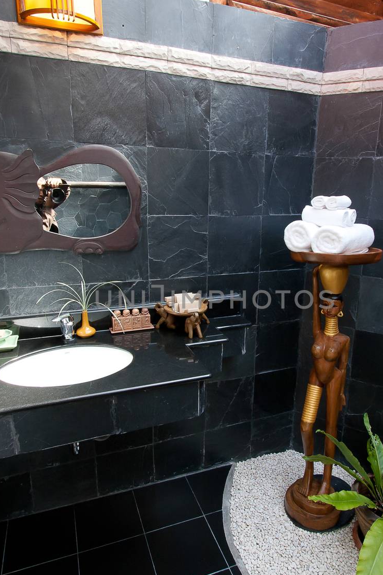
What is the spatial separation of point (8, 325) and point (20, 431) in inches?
28.2

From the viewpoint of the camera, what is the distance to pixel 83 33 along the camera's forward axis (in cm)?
187

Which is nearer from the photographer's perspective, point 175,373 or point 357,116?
point 175,373

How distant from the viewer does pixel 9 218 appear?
193 centimetres

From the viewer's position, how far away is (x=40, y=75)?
1.85 m

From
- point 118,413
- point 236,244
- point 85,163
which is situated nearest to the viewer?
point 118,413

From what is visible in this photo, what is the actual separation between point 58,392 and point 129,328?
0.66 meters

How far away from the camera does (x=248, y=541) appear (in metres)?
2.03

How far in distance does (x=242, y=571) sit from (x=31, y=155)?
2183 mm

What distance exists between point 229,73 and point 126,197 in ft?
2.79

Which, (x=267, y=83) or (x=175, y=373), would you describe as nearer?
(x=175, y=373)

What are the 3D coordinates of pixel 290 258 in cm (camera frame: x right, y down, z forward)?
(62, -18, 248)

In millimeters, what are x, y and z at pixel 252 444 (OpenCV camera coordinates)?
(413, 1060, 2666)

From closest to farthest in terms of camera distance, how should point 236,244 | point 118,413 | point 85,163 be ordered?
point 118,413 → point 85,163 → point 236,244

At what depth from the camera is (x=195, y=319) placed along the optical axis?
6.75 ft

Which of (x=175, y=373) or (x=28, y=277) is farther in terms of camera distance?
(x=28, y=277)

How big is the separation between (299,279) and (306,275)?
5 cm

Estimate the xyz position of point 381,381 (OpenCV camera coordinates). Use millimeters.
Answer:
(1122, 551, 2300)

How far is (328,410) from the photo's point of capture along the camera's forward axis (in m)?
2.04

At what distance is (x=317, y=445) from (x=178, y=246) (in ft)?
5.37

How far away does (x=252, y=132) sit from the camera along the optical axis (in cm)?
225

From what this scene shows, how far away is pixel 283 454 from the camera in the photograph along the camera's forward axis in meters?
2.74

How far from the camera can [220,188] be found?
2.25 m
